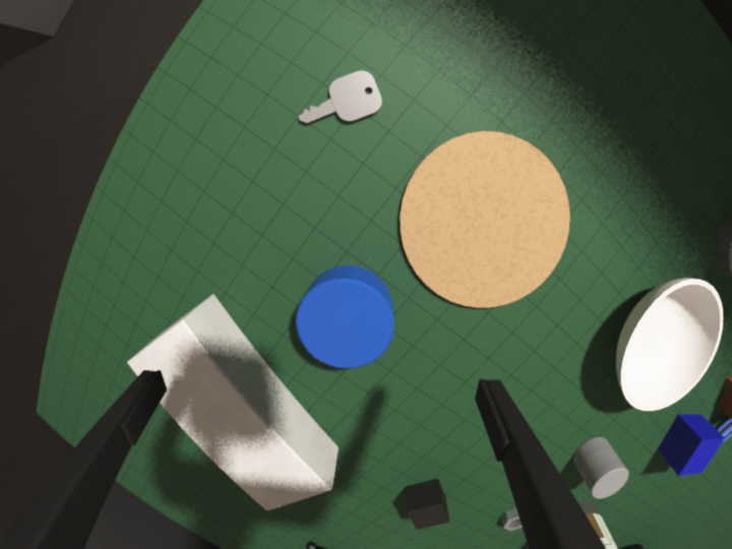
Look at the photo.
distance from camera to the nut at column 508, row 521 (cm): 25.0
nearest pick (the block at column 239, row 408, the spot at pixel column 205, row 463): block at column 239, row 408
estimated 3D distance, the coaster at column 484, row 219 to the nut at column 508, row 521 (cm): 24.4
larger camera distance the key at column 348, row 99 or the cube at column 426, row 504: cube
